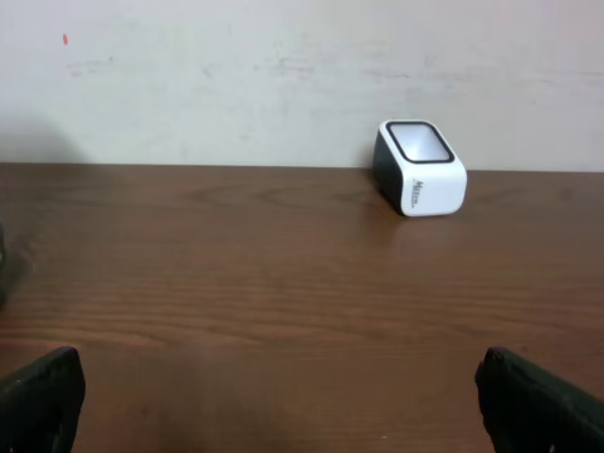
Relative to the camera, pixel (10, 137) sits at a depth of fifty-three centimetres.
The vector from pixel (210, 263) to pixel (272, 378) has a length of fifteen centimetres.
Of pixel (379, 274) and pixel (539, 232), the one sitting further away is pixel (539, 232).
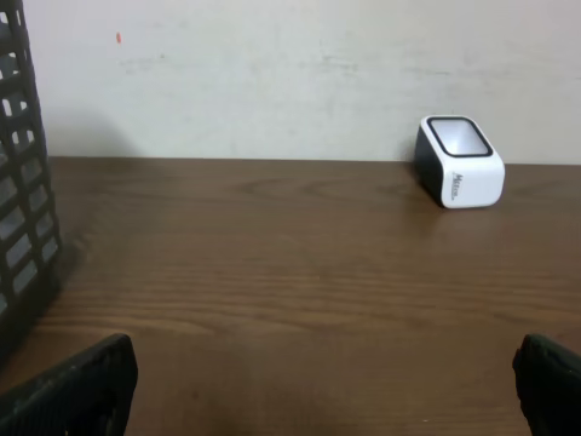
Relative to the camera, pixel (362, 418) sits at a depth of twenty-six centimetres.
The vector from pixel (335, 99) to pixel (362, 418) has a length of forty-three centimetres.
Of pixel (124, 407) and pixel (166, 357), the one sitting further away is pixel (166, 357).
